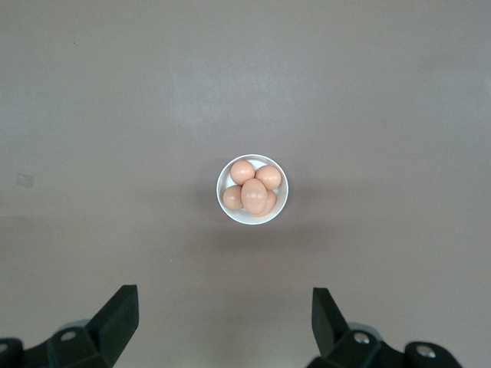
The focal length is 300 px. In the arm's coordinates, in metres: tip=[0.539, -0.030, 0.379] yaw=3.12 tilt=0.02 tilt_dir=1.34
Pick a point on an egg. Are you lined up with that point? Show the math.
Egg: pixel (253, 195)
Where the gripper would land: (239, 193)
Gap right in the picture ~ 0.022 m
Gap up in the picture ~ -0.001 m
Picture right, in the arm's axes = (cos(yaw), sin(yaw)) = (cos(3.12), sin(3.12)) = (-1.000, 0.022)
Picture up, in the arm's axes = (-sin(yaw), cos(yaw)) = (-0.022, -1.000)
Move = gap right * picture right + gap up * picture up = 0.022 * (-1.000, 0.022) + (-0.001) * (-0.022, -1.000) = (-0.022, 0.001) m
New position = tip + move = (0.539, -0.030) + (-0.022, 0.001) = (0.517, -0.029) m
Length of the move = sqrt((-0.022)**2 + 0.001**2) = 0.022 m
Lined up (within 0.02 m)? 0.022 >= 0.02, so no
